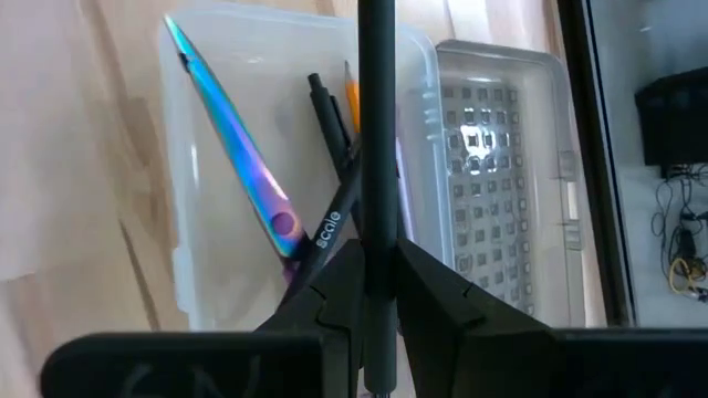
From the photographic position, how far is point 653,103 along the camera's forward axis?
2128 millimetres

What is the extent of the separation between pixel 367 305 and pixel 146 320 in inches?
4.65

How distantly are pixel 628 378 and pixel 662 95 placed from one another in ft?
9.160

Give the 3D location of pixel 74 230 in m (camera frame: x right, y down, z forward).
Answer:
(-0.116, 0.013, 0.149)

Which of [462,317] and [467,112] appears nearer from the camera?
[462,317]

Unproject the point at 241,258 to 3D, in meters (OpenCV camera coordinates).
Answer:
(-0.056, 0.030, 0.179)

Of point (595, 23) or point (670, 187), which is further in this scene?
point (670, 187)

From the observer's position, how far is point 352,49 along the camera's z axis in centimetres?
19.6

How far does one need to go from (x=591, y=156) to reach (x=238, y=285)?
0.327m

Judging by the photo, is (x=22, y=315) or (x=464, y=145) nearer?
(x=22, y=315)

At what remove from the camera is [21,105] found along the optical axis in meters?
0.141

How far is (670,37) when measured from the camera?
92.85 inches

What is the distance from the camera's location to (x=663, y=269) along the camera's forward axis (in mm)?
2285

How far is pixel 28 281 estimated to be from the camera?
142mm

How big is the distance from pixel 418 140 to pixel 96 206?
0.160m

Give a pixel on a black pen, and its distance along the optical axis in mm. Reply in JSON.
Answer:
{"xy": [326, 111], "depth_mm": 190}

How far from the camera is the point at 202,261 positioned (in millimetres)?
171

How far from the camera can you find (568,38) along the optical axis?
325mm
